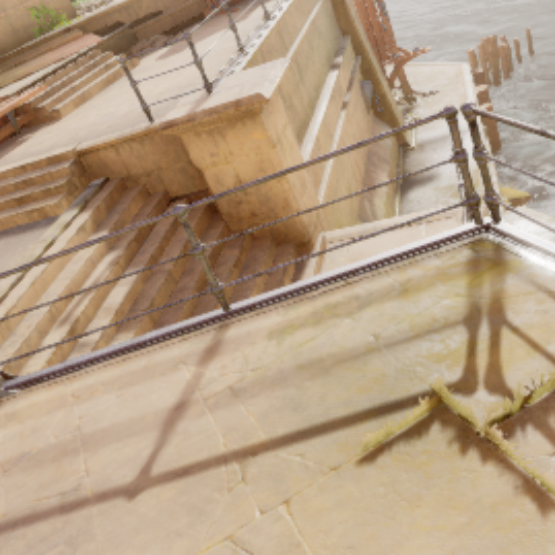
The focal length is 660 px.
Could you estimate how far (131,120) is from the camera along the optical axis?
9.92m

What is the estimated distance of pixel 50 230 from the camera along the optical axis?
28.4 ft

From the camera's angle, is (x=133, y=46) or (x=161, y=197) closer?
(x=161, y=197)

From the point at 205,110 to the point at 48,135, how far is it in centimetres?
438

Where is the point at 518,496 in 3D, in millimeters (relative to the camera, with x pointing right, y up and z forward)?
(1087, -973, 3161)

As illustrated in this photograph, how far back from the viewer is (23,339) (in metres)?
6.86

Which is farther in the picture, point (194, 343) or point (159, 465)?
point (194, 343)

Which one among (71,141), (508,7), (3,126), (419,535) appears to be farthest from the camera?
(508,7)

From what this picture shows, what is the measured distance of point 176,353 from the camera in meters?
5.10

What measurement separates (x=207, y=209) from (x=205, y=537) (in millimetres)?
6430

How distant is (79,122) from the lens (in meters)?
11.2

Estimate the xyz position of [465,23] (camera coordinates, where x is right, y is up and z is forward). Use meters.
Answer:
(10.80, 14.81, 37.49)

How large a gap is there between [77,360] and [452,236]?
314 cm

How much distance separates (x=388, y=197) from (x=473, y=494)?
44.9 feet

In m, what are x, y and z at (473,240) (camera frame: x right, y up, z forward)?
(1.44, 0.30, 4.95)

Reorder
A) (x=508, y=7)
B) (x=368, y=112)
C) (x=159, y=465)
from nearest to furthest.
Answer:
(x=159, y=465), (x=368, y=112), (x=508, y=7)

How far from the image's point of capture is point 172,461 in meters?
4.14

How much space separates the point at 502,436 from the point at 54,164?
26.5 ft

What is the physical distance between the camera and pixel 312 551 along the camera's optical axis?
10.8 feet

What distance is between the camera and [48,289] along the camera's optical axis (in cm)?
771

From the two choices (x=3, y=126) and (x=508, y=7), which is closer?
(x=3, y=126)

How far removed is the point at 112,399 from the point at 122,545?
1358mm

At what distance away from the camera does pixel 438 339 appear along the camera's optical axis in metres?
4.21
